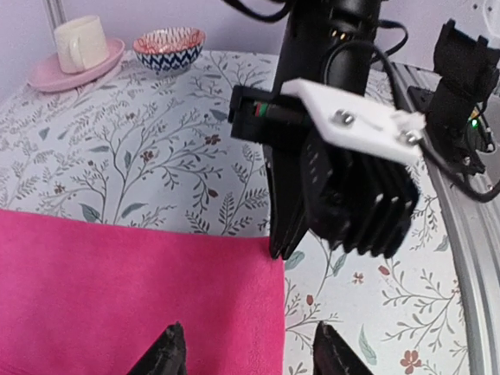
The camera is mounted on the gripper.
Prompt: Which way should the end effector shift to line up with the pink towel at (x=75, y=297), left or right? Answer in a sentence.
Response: From the hand's current position, the pink towel at (x=75, y=297) is to the left.

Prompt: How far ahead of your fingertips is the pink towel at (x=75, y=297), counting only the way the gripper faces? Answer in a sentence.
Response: Along where the gripper points, the separation between its tips and the pink towel at (x=75, y=297) is 0.072 m.

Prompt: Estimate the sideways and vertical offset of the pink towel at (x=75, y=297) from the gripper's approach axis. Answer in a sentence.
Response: The sideways and vertical offset from the gripper's axis to the pink towel at (x=75, y=297) is 0.133 m to the left and 0.069 m down.

